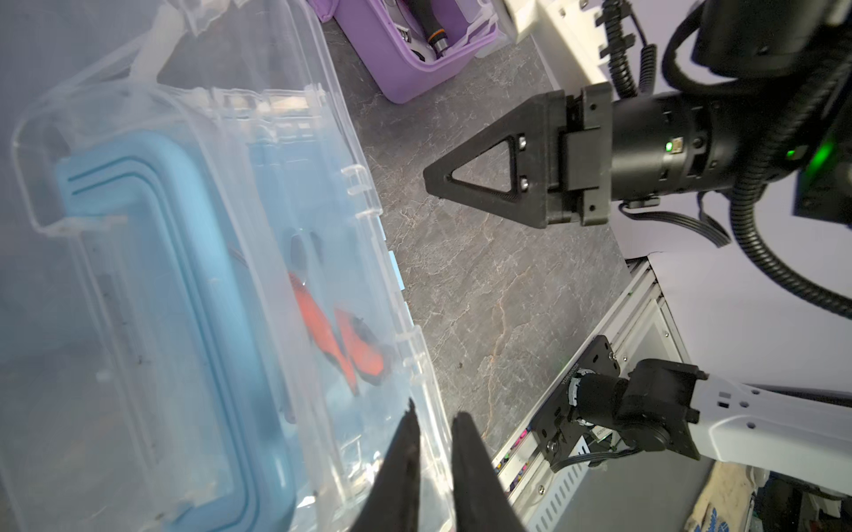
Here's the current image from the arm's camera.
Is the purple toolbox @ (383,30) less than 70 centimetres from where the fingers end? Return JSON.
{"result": true}
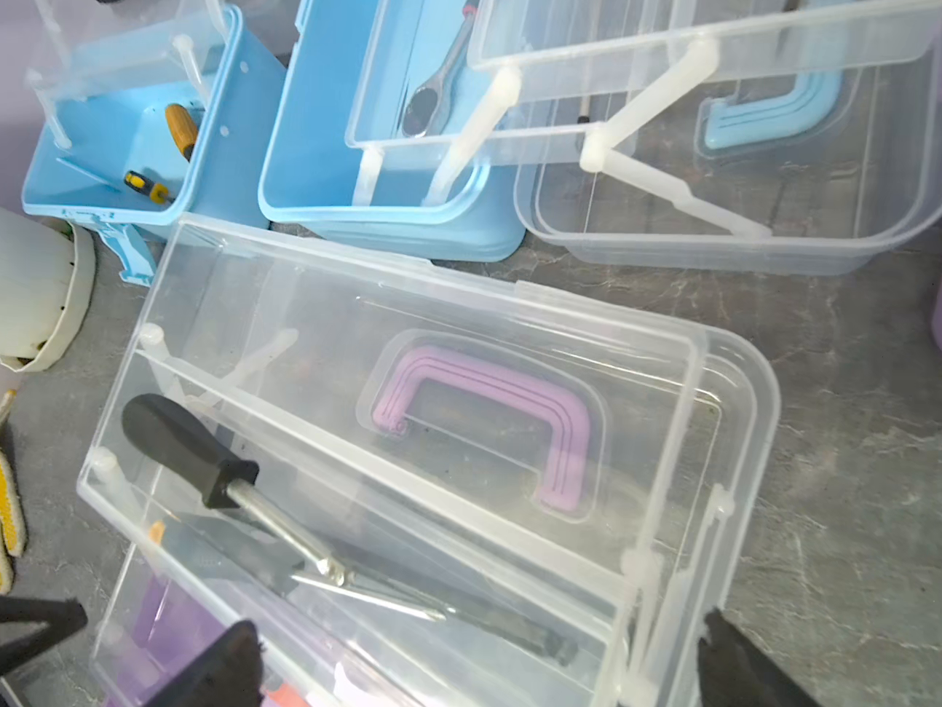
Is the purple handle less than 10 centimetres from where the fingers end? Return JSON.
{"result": false}
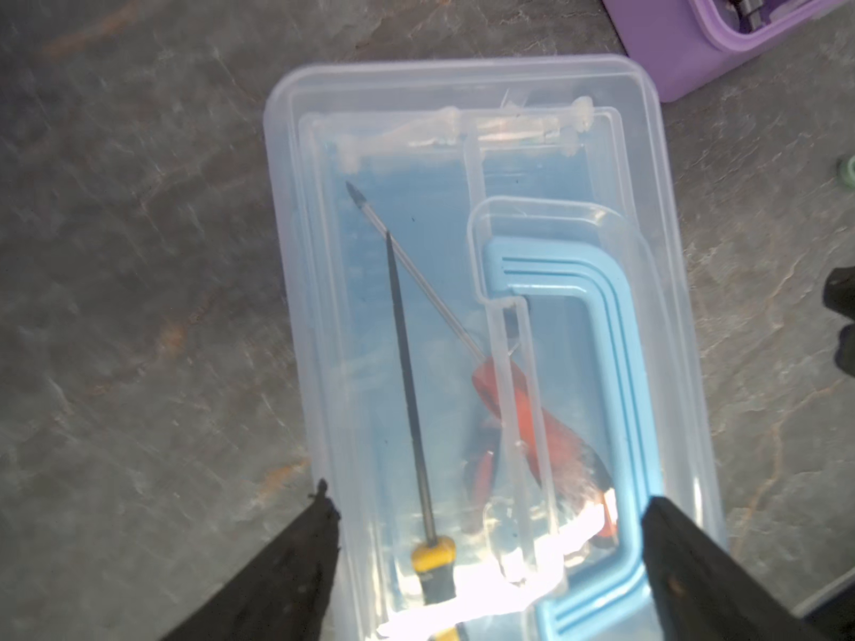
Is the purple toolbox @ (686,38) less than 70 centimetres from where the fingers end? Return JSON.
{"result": true}
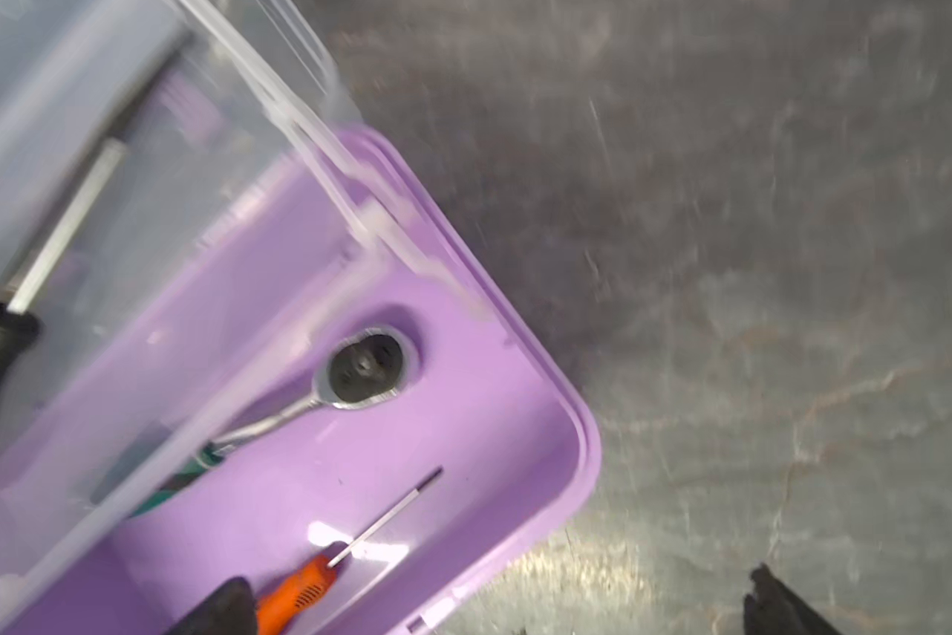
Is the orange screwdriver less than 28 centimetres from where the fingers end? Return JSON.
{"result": true}
